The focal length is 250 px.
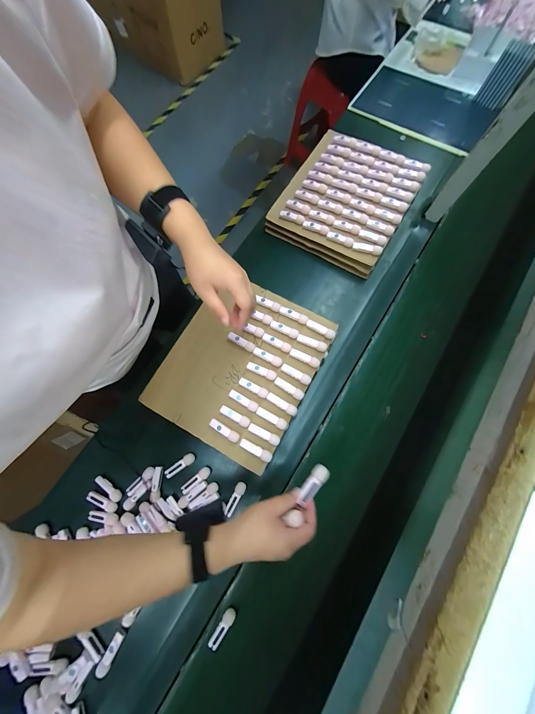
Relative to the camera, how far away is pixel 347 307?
0.61m

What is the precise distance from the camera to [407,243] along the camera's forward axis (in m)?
0.63

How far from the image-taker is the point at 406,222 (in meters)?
0.67

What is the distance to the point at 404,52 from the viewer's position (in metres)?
0.83

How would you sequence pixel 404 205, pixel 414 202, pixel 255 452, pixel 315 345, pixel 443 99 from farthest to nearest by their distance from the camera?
pixel 443 99 > pixel 414 202 > pixel 404 205 > pixel 315 345 > pixel 255 452

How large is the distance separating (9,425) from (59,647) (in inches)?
22.19

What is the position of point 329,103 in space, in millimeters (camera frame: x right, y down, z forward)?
(291, -1196, 1172)

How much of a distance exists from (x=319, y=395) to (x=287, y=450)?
141mm

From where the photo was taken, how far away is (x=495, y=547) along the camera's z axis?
10.0 centimetres

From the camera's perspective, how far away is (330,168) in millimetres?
651

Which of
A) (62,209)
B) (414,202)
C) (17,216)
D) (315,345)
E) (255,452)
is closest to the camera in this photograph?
(17,216)

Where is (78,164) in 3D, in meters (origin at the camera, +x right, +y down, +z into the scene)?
(-0.168, -0.171, 0.222)

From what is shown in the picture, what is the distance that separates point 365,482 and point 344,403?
0.16m

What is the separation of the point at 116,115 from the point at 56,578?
0.52 metres

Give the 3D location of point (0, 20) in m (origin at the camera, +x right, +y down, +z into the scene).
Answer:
(-0.161, -0.203, 0.150)

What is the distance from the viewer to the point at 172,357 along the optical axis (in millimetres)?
554

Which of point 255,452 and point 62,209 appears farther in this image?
point 255,452

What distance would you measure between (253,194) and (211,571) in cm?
184.3

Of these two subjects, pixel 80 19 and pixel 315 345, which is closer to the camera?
pixel 80 19

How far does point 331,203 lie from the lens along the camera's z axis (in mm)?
621

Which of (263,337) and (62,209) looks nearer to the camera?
(62,209)

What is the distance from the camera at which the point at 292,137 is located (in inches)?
57.45

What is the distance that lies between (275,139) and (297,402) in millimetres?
1929
